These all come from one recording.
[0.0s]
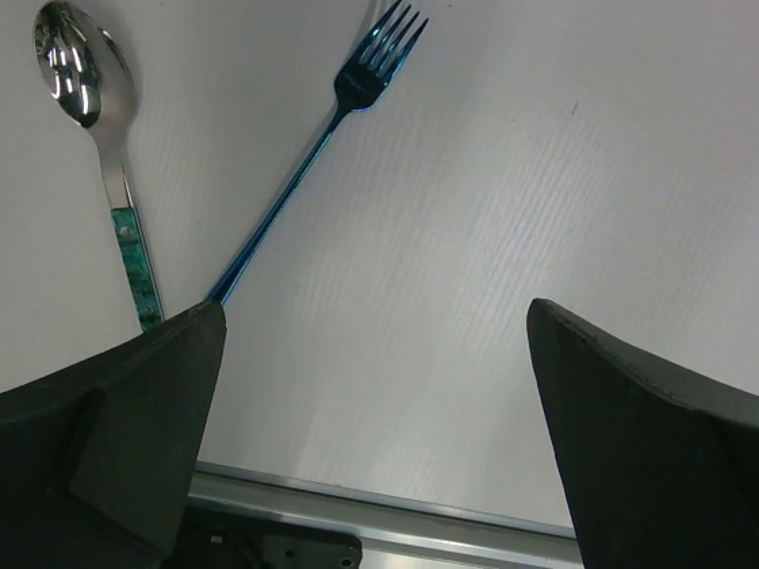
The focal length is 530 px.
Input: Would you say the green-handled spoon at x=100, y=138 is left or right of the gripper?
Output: Pretty sure it's left.
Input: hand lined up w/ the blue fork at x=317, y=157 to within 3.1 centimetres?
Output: no
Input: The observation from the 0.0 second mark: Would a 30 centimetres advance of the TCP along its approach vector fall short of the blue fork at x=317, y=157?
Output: no
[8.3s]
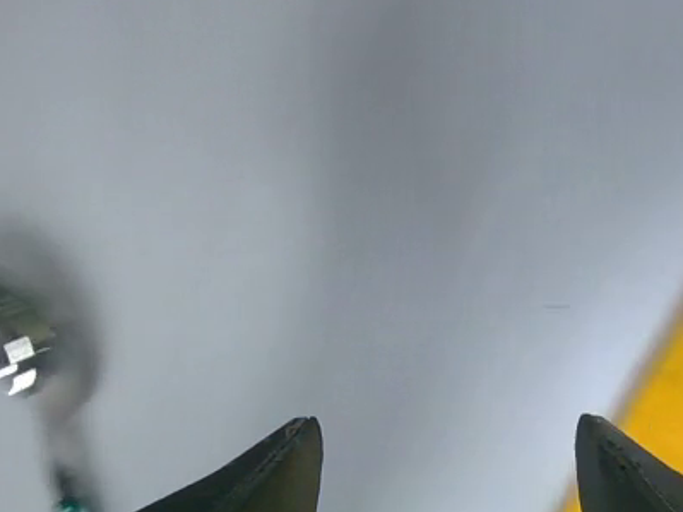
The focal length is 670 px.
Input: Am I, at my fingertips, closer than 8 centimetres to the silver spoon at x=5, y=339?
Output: no
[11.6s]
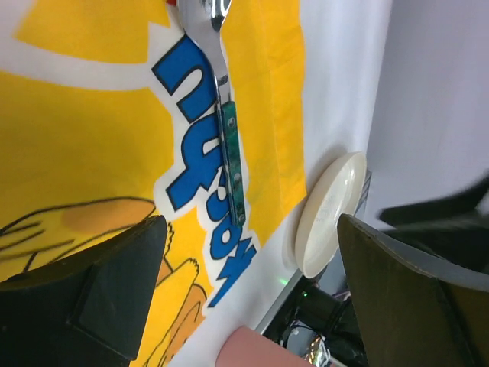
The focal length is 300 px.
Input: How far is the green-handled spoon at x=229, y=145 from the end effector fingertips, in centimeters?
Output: roughly 7.2 centimetres
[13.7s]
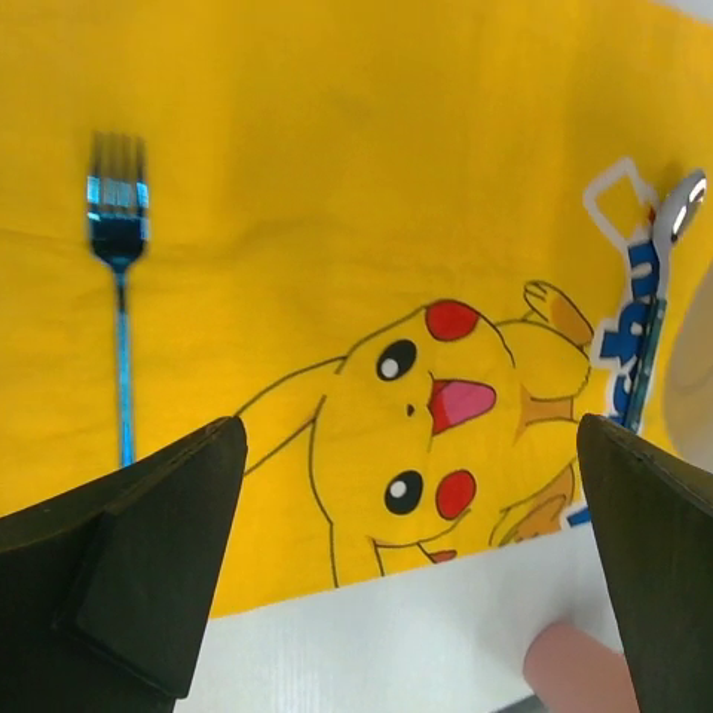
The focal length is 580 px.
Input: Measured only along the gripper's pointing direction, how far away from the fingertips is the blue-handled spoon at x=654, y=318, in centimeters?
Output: Approx. 24.0 centimetres.
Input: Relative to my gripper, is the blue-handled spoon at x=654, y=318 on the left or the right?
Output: Should be right.
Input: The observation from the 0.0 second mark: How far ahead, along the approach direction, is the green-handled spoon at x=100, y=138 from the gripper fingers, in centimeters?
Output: 12.8 centimetres.
